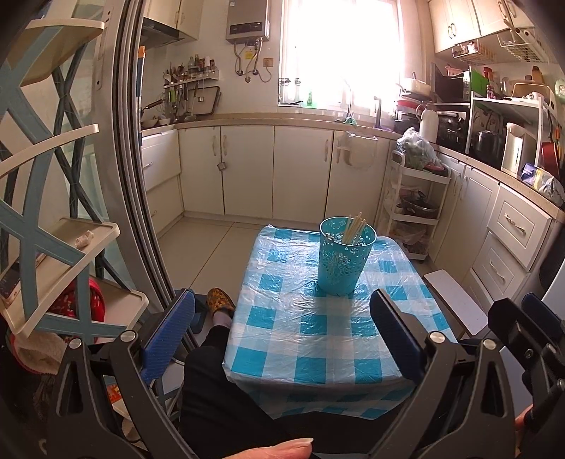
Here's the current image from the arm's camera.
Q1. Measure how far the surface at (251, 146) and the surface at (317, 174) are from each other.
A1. 0.46m

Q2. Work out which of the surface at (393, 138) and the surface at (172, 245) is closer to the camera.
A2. the surface at (393, 138)

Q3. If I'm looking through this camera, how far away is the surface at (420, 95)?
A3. 1.15m

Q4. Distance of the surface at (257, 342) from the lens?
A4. 0.38m

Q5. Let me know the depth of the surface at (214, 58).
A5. 1.43m

